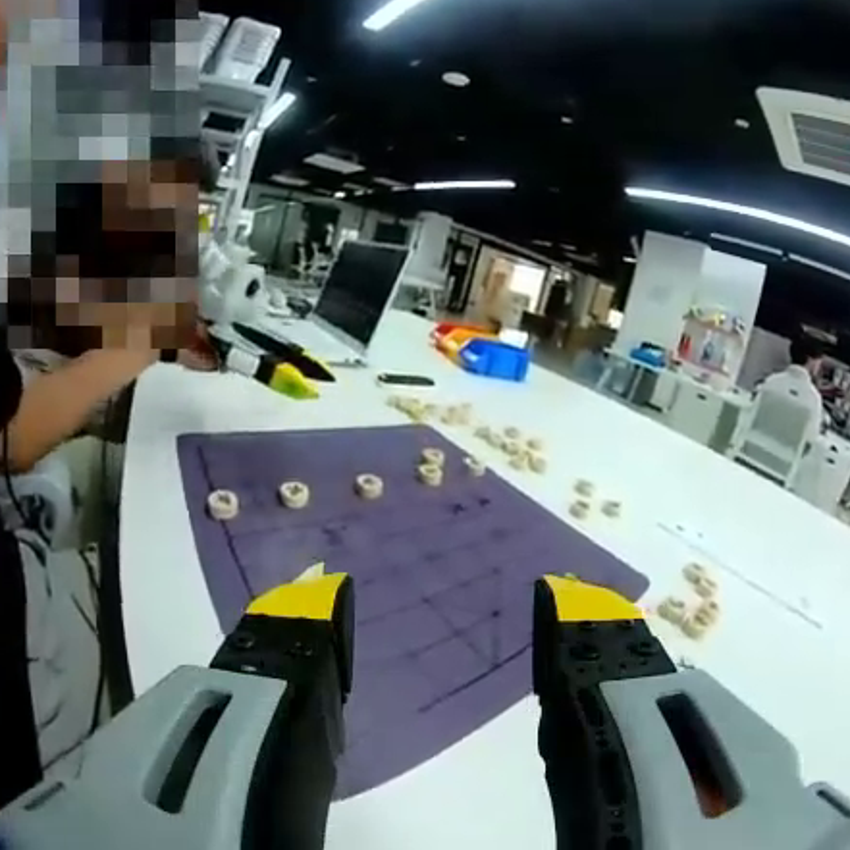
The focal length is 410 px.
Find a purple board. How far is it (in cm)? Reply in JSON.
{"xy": [444, 561], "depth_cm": 32.5}
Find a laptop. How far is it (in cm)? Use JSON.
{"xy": [338, 330], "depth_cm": 93.9}
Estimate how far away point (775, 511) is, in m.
0.586
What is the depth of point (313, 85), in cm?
296.3
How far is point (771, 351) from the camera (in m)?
4.011
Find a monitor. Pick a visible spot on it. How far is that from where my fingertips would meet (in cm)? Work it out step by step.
Where the fingertips would meet: pixel (478, 555), depth ≈ 12.8 cm
Monitor: pixel (367, 270), depth ≈ 90.6 cm
Forward = object depth - fingertip depth = 90.6 - 12.8 = 77.8 cm
Right of the fingertips ≈ -19.1 cm
Down from the fingertips ≈ -33.3 cm
Total distance = √(forward² + right² + down²) = √(77.8² + (-19.1)² + (-33.3)²) = 86.8 cm
